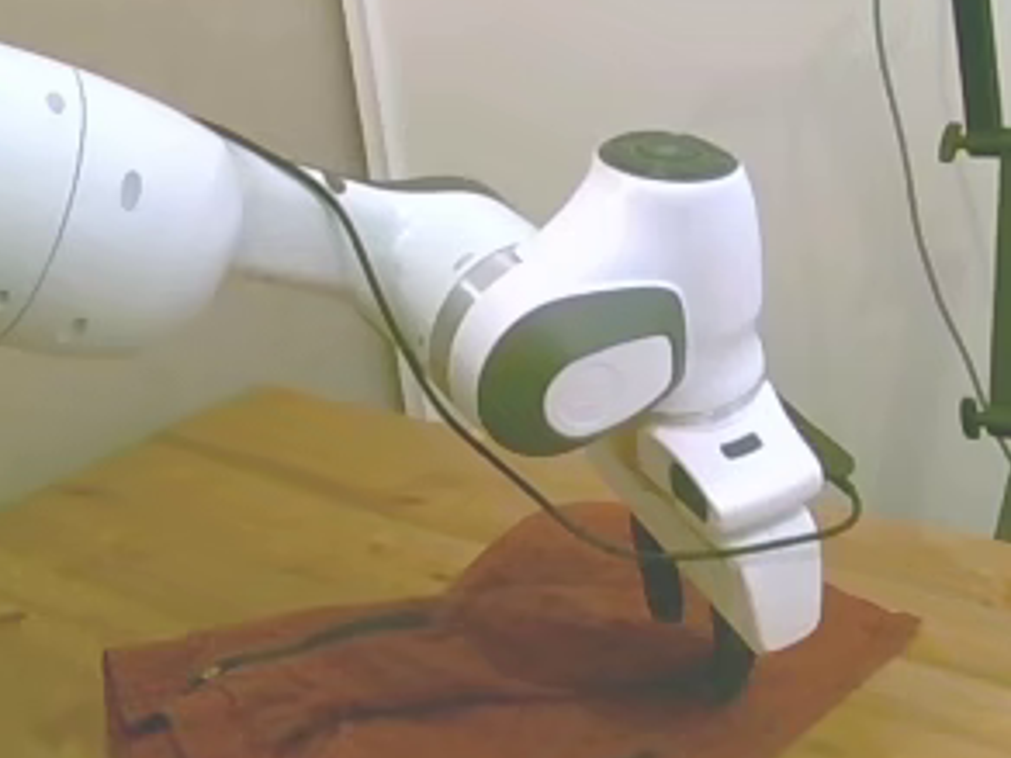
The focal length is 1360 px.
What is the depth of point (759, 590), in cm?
67.1
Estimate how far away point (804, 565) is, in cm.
67.7
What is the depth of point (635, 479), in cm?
78.9
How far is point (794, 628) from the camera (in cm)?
68.7
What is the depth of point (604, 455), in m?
0.83
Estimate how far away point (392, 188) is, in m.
0.71
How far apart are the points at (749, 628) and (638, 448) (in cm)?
10.7
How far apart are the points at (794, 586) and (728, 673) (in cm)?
11.3
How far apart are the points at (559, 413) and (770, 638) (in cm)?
17.6
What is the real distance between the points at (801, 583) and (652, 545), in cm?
15.0
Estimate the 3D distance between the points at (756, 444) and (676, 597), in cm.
20.2
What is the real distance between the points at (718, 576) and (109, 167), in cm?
40.6
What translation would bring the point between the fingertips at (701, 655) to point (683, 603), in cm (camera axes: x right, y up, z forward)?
-0.6, 2.5, 2.5
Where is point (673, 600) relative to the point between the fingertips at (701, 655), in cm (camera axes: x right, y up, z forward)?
-1.4, 2.8, 2.1
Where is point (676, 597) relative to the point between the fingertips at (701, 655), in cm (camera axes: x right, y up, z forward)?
-1.2, 3.0, 2.0
